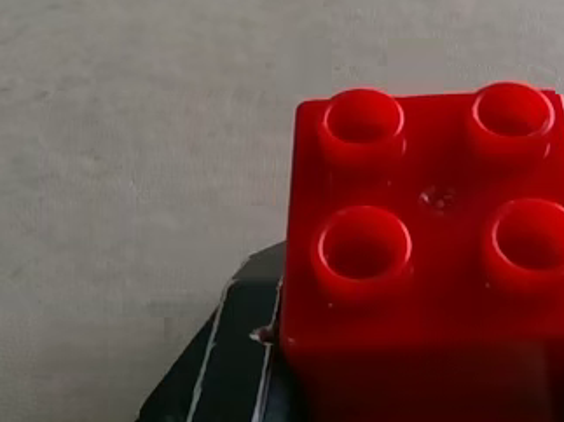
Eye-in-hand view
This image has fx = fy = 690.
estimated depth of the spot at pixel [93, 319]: 4.2 in.
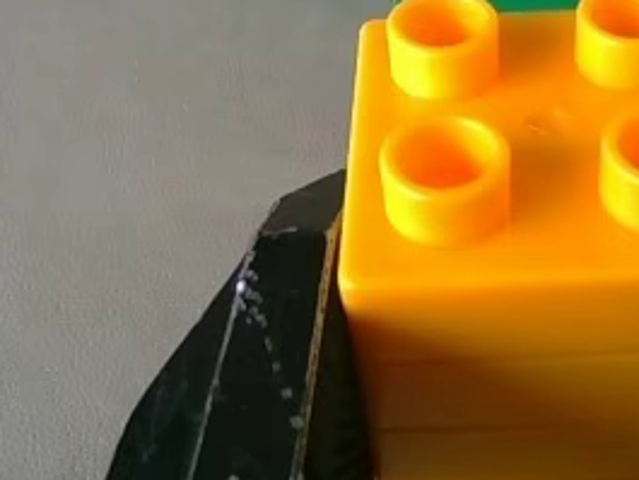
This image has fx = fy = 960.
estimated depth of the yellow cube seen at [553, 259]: 2.6 in.
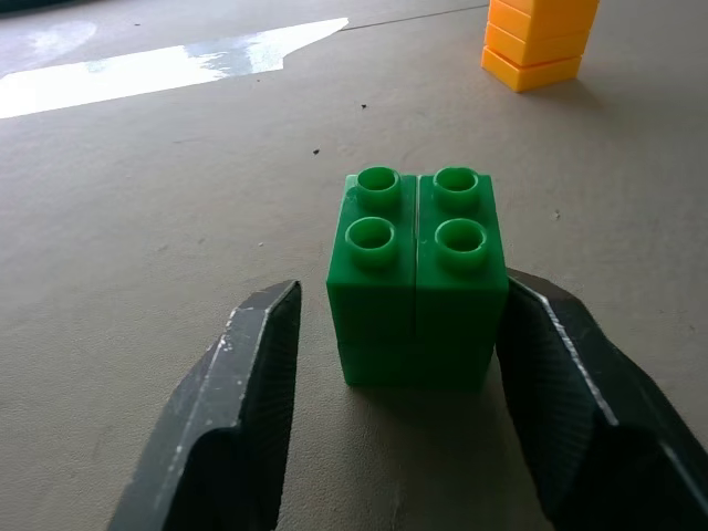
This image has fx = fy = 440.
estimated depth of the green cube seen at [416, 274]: 3.2 in.
